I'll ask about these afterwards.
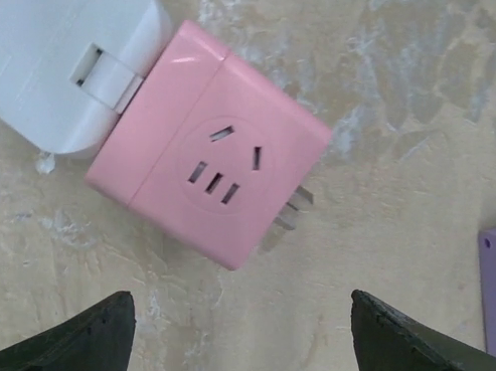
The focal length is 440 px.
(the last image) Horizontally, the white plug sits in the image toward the left.
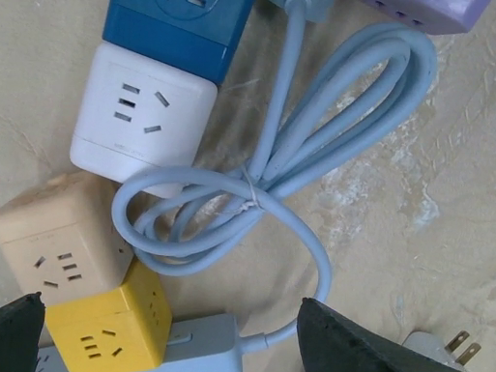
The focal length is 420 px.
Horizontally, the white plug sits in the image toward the left.
